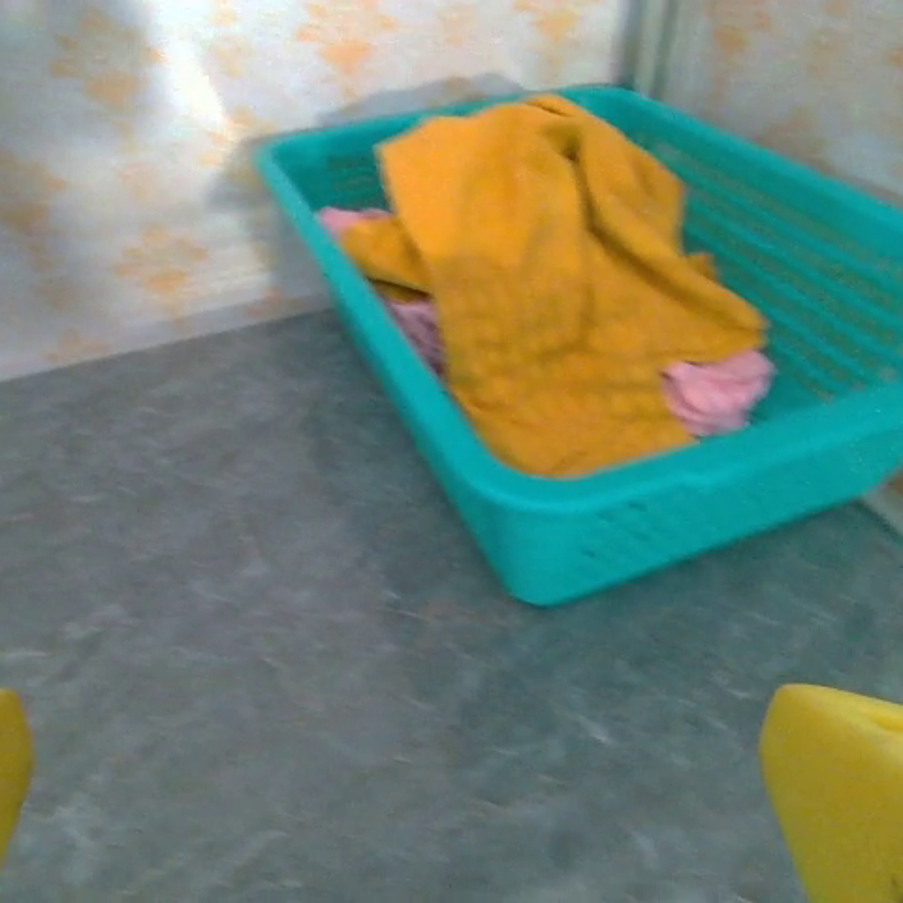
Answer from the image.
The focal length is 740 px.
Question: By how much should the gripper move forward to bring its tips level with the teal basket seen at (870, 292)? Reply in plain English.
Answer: Approx. 272 mm.

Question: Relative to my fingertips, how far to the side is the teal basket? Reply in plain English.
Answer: Should be 225 mm right.

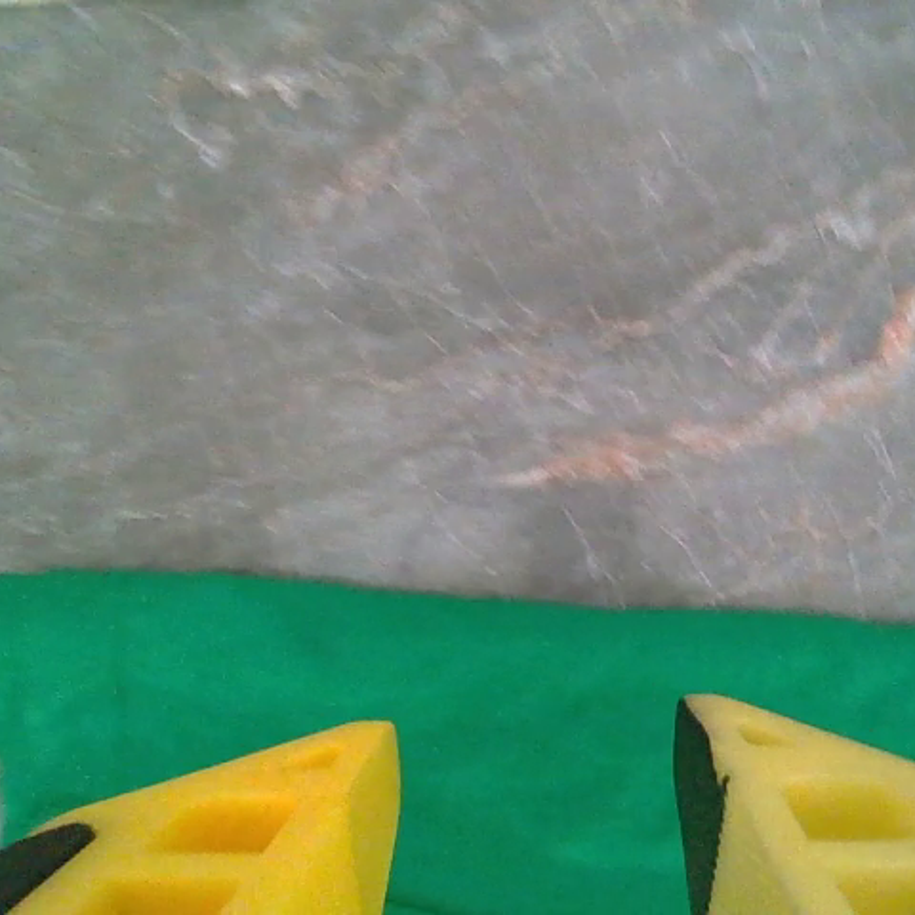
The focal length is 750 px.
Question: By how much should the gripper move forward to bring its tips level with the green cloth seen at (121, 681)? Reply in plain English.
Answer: Approx. 60 mm.

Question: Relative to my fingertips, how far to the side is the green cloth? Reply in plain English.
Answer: Should be 94 mm left.

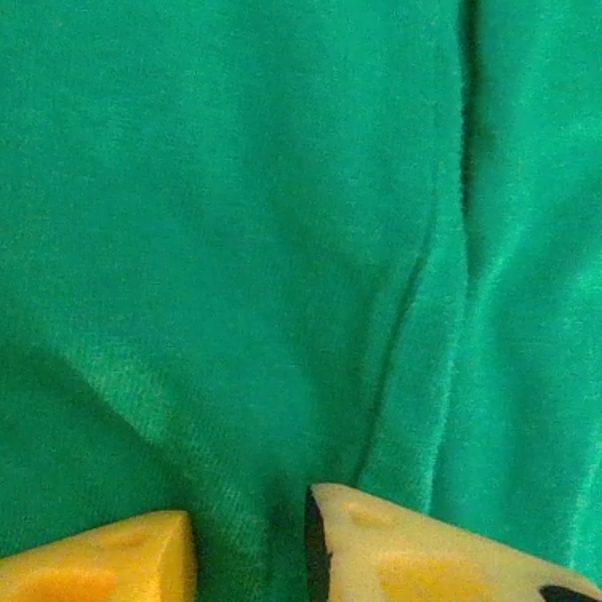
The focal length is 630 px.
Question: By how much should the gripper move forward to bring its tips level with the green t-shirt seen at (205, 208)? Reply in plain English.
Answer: Approx. 15 mm.

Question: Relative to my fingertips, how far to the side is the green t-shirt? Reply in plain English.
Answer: Should be 6 mm left.

